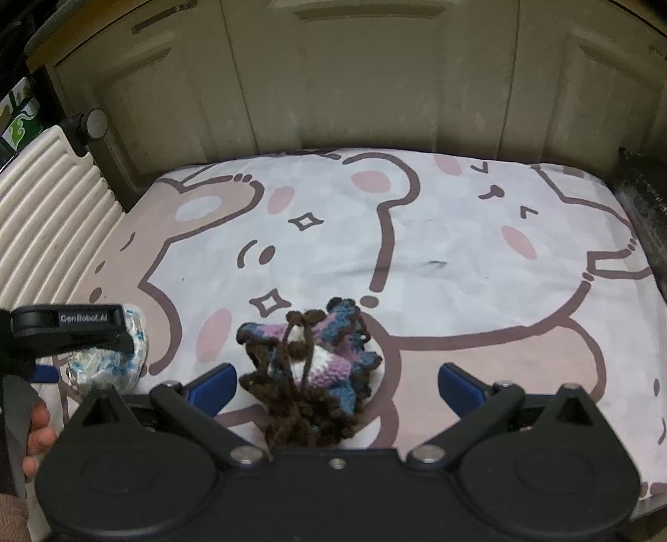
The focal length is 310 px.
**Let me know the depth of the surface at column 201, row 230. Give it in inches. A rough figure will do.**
12in.

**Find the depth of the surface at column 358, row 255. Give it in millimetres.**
264mm.

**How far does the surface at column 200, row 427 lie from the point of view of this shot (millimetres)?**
65mm.

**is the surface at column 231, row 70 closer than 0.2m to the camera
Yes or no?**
No.

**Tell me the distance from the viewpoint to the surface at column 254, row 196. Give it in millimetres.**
331mm.

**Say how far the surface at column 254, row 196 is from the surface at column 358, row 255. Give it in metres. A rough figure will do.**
0.15m.

